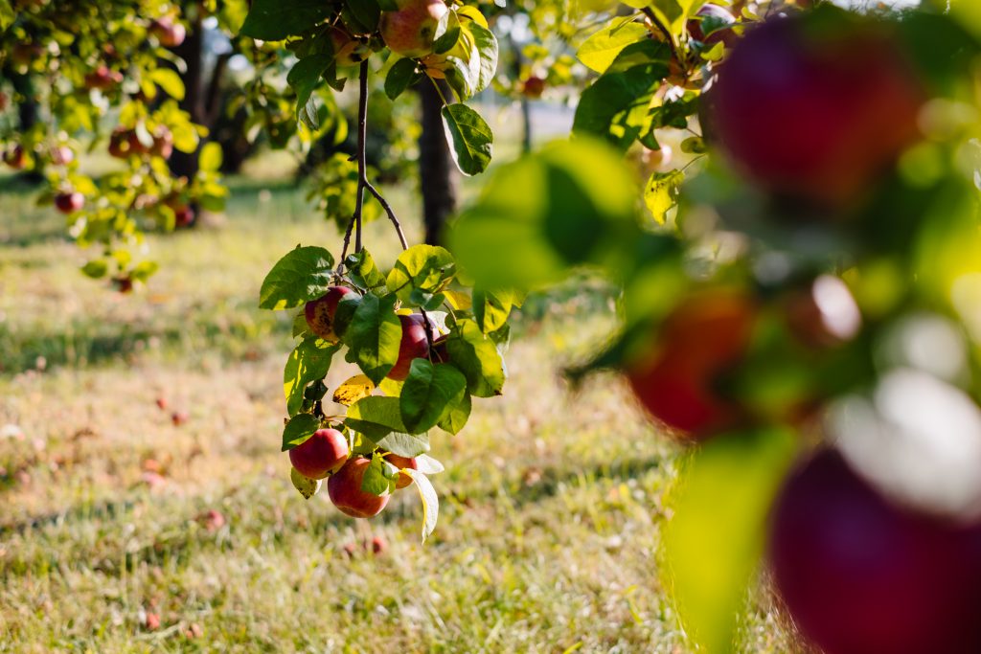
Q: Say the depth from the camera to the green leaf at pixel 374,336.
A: 1323 millimeters.
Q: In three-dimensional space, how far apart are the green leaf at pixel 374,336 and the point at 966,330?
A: 699 millimeters.
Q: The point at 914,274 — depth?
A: 784 millimeters.
